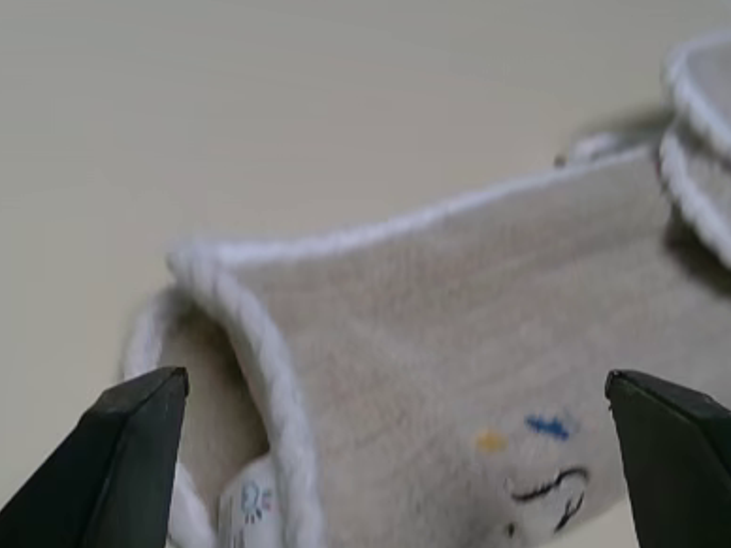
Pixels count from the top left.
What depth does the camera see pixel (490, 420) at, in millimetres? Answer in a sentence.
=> The distance from the camera to pixel (490, 420) is 208 mm.
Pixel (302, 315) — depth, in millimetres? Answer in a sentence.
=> Pixel (302, 315) lies at roughly 205 mm from the camera.
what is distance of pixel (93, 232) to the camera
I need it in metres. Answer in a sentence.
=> The distance between the lens and pixel (93, 232) is 0.234 m.
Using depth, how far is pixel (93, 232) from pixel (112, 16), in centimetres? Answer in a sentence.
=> From pixel (93, 232) to pixel (112, 16) it is 14.1 cm.
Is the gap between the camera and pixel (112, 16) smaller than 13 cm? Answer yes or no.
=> No.
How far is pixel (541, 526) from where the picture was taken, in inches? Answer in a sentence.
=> In this image, the depth of pixel (541, 526) is roughly 7.4 in.
